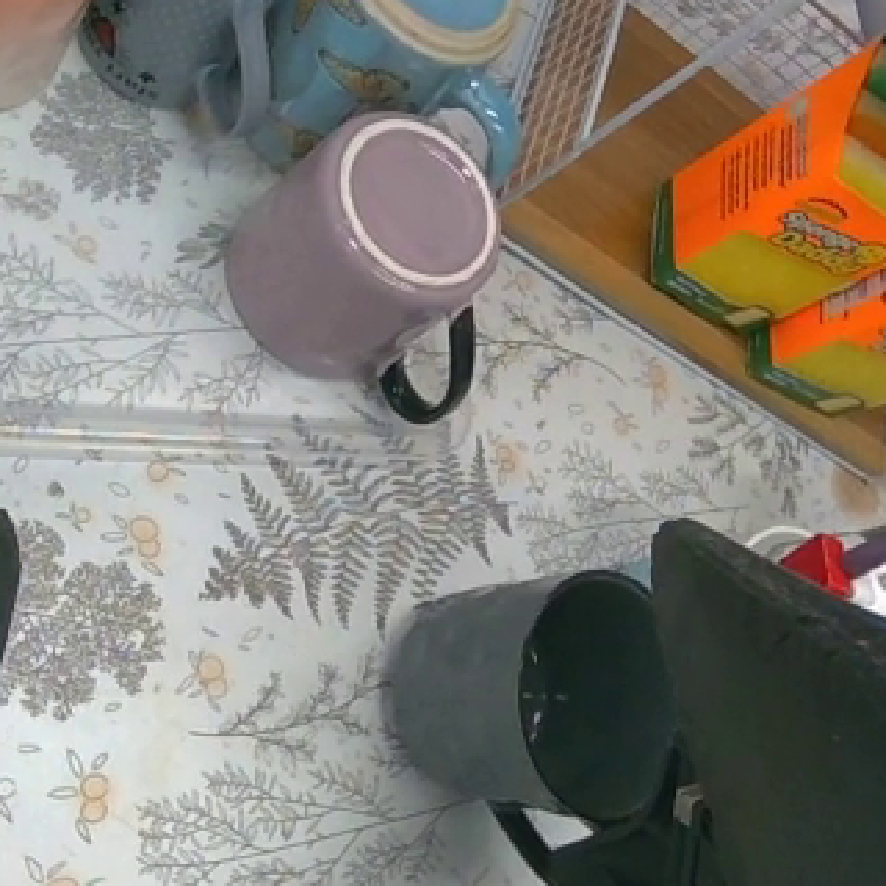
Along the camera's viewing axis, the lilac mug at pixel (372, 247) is 40.1 cm out.
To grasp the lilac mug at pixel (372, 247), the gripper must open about 9.3 cm.
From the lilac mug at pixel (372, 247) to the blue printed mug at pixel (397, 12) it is 8.8 cm.
